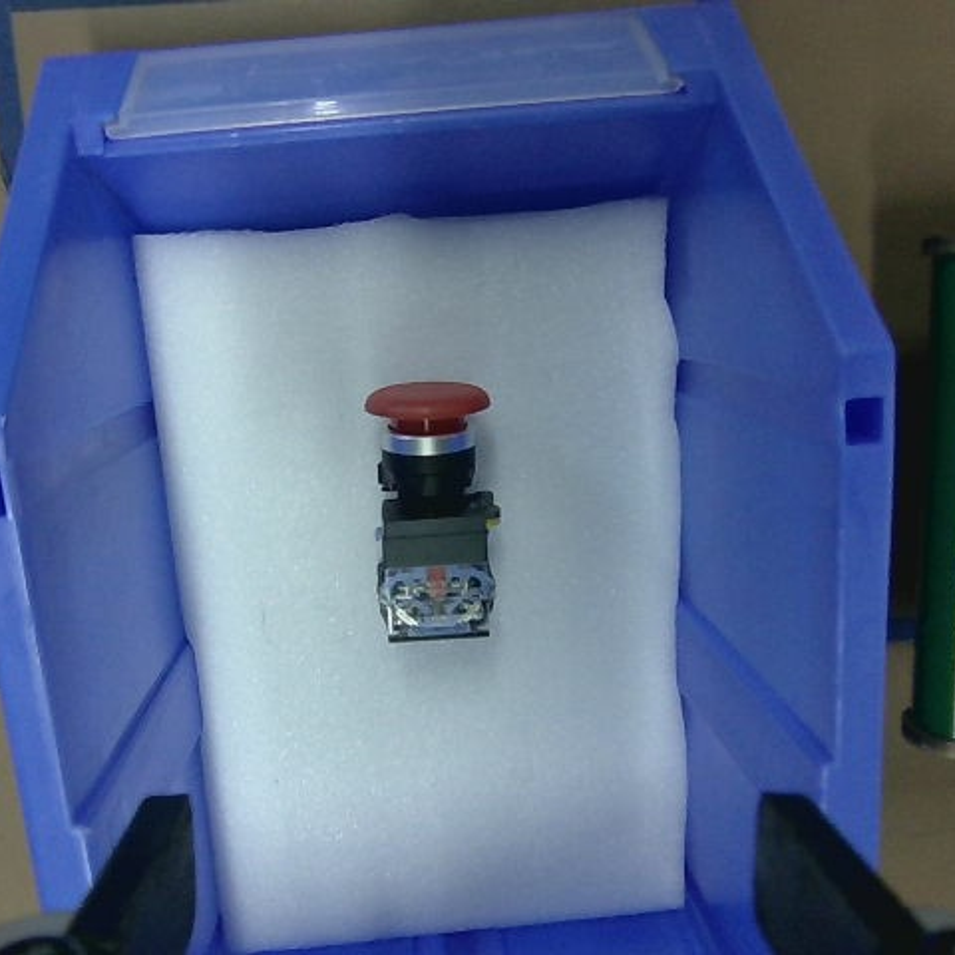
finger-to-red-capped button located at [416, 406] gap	0.137 metres
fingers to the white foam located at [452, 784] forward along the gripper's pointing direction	0.165 metres
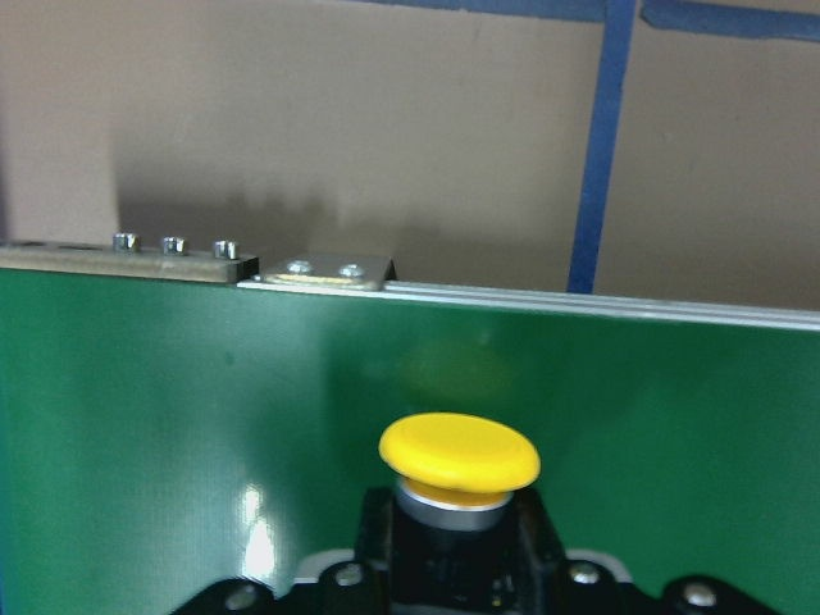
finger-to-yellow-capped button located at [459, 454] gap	0.032 metres
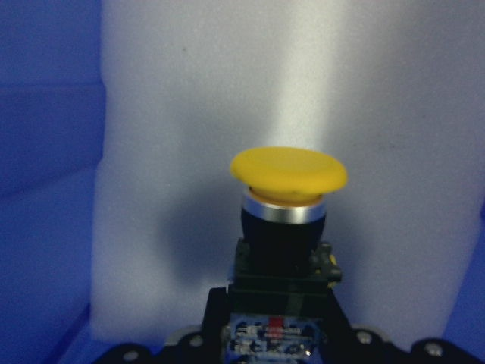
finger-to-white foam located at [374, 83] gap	0.109 metres
